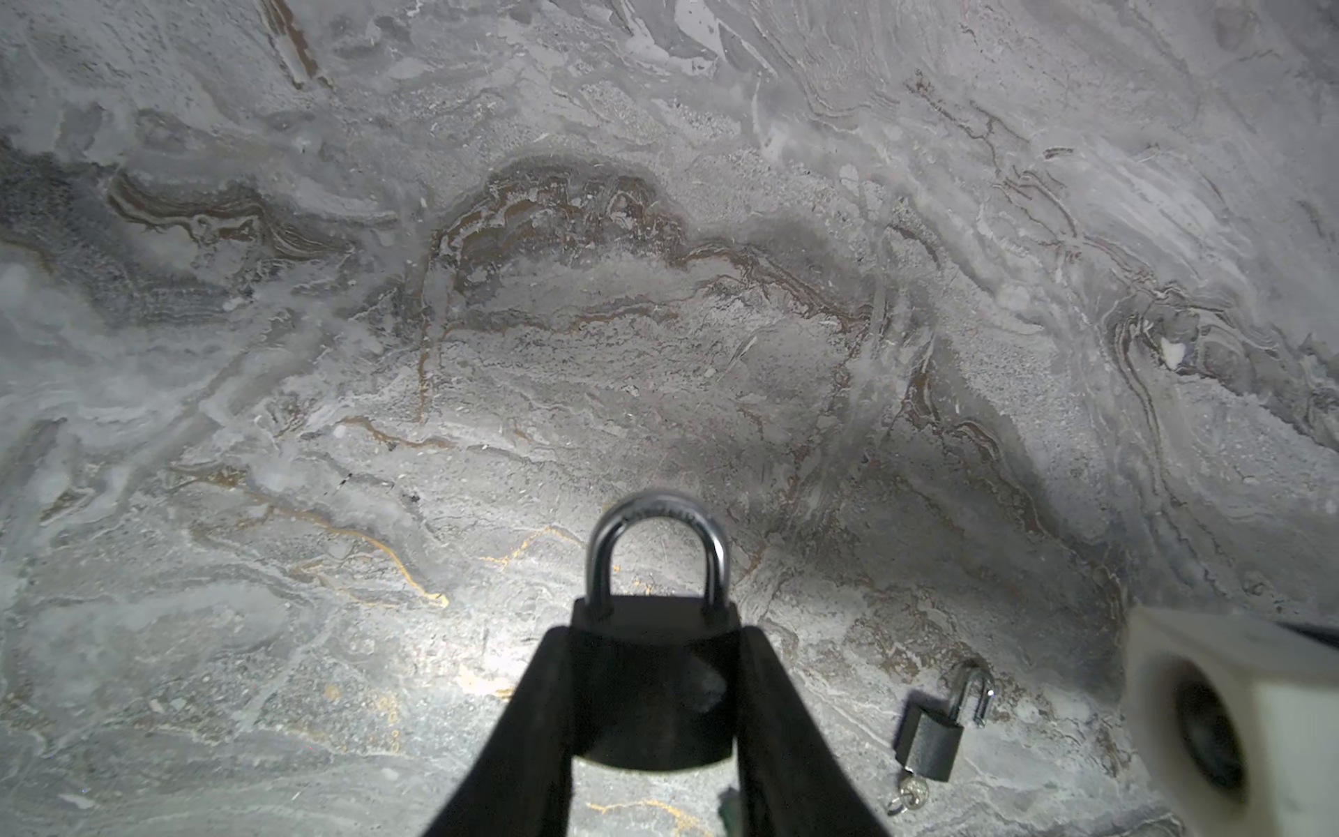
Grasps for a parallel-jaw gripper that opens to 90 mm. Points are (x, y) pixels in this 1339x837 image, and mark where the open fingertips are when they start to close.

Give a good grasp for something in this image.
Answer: [[896, 702], [967, 735]]

